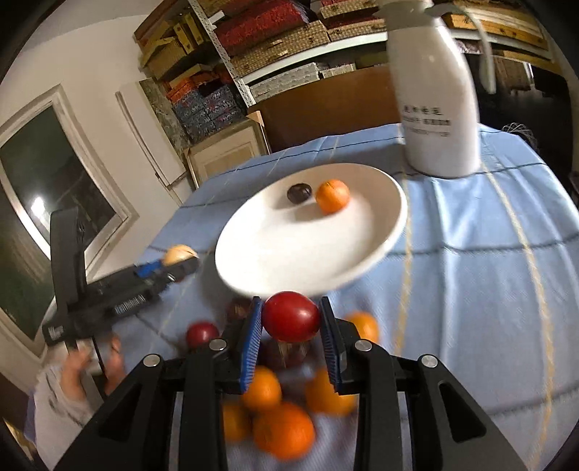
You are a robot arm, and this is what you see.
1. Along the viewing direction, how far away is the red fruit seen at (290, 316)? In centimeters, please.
about 11 centimeters
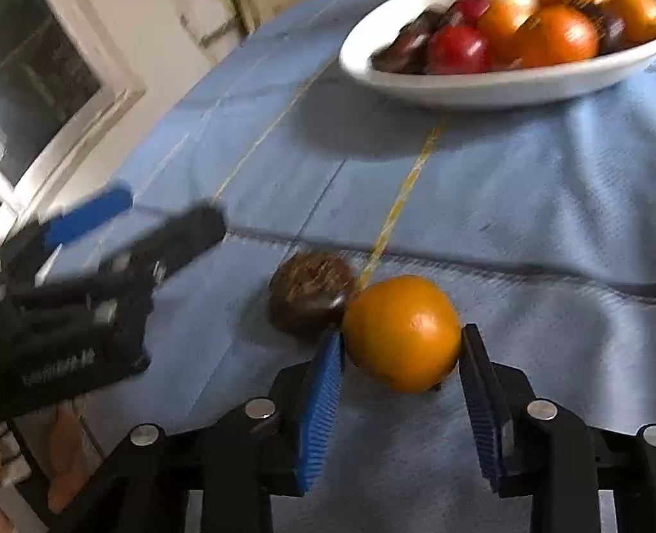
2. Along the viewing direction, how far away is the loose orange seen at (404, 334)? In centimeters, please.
about 11 centimeters
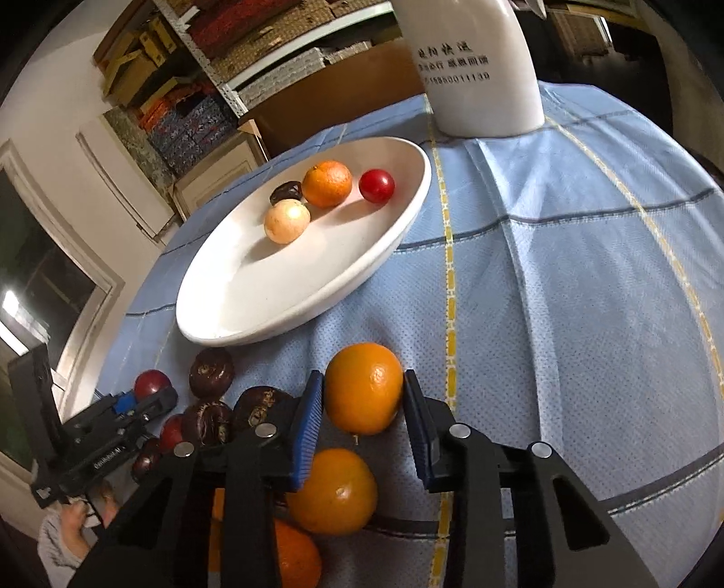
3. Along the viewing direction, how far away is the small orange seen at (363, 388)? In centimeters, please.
about 10 centimeters
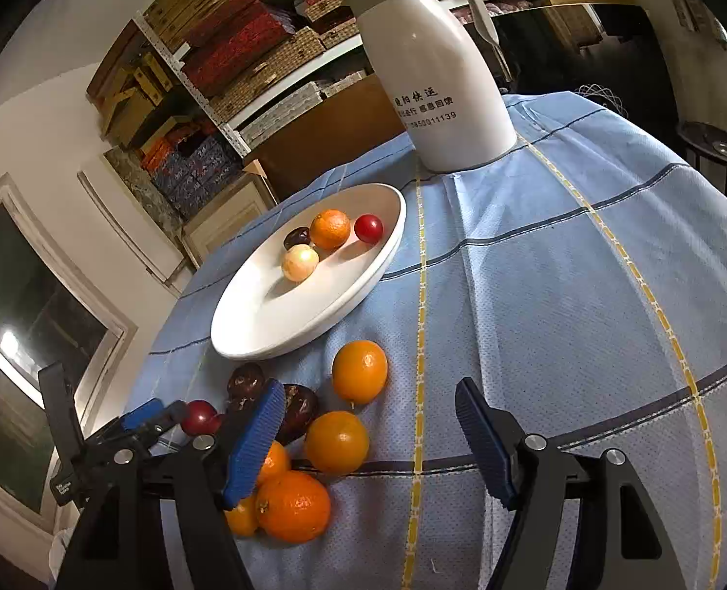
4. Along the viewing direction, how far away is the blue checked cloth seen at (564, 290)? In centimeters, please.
about 16 centimeters
